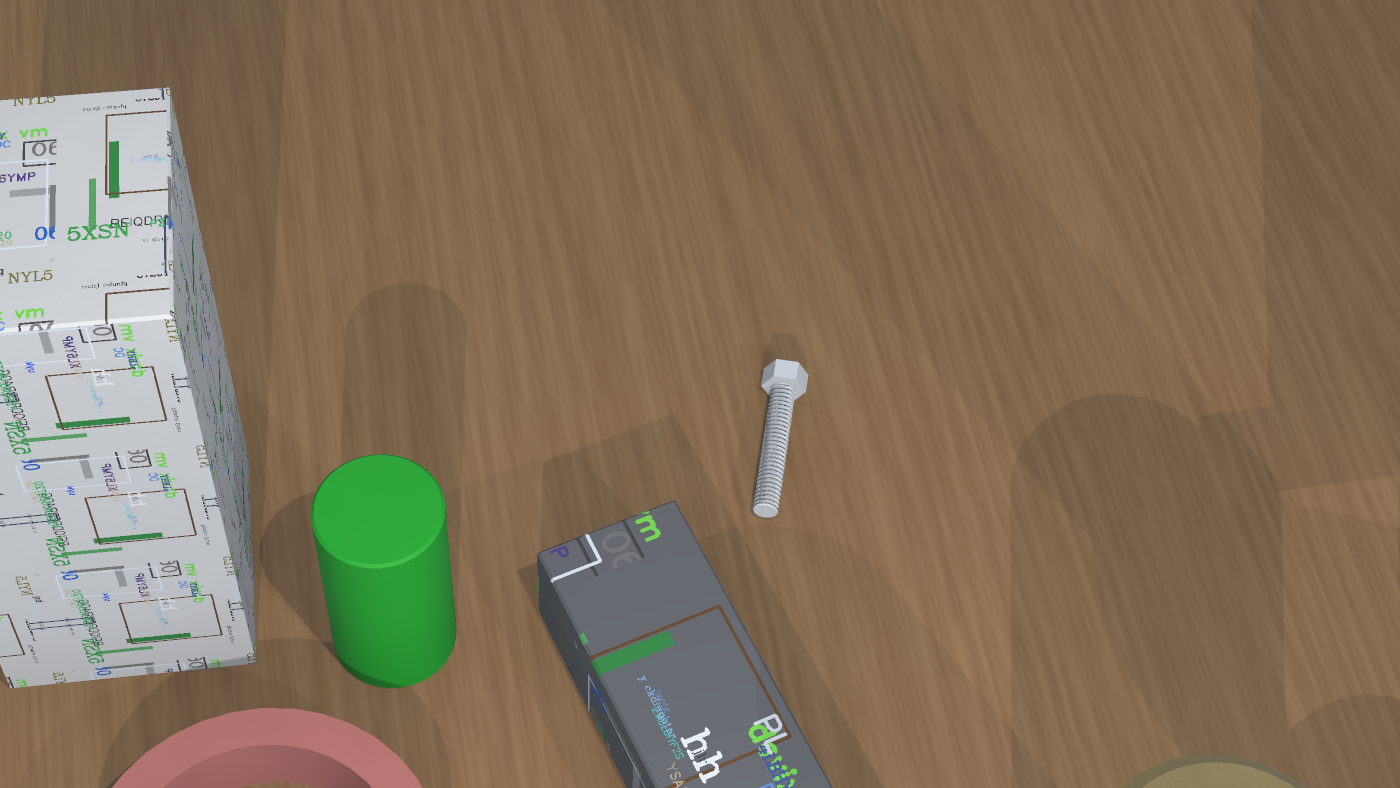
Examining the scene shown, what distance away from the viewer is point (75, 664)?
2.310ft

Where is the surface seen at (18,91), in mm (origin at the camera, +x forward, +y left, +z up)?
(840, 236, 105)

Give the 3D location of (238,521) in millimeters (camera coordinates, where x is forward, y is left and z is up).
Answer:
(701, 133, -37)

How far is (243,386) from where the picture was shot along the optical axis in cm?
77.4

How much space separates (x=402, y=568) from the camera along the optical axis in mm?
661

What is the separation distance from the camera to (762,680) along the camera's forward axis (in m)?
0.682

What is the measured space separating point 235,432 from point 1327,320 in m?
0.358

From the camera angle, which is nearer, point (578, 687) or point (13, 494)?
point (13, 494)

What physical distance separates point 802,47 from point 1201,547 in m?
0.236

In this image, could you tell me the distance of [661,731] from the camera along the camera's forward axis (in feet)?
2.205

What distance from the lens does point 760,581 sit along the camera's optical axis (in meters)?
0.741

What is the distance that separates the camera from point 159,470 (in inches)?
24.69

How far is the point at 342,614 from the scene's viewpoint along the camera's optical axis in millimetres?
686

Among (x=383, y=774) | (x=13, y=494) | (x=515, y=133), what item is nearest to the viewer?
(x=13, y=494)

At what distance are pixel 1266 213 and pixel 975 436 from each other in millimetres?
141

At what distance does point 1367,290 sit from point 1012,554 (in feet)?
0.541

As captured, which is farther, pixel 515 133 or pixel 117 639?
pixel 515 133
